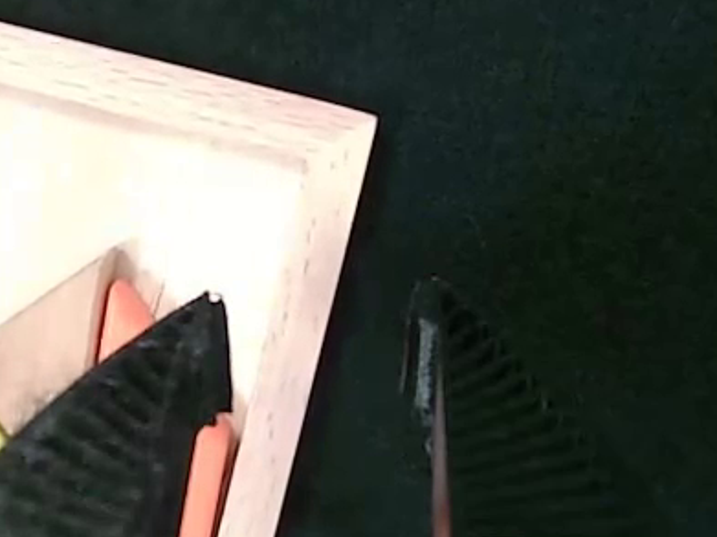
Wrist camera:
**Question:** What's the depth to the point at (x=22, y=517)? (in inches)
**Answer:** Approx. 3.4 inches.

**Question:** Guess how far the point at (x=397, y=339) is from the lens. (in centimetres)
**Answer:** Approx. 15.7 centimetres.

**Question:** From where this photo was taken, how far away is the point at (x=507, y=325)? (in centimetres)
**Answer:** Approx. 15.7 centimetres.

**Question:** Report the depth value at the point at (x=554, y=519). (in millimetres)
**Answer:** Approx. 90 millimetres.

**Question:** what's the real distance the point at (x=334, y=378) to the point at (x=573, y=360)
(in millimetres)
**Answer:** Approx. 44 millimetres.

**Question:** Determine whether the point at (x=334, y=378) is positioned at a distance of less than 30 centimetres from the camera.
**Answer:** Yes.

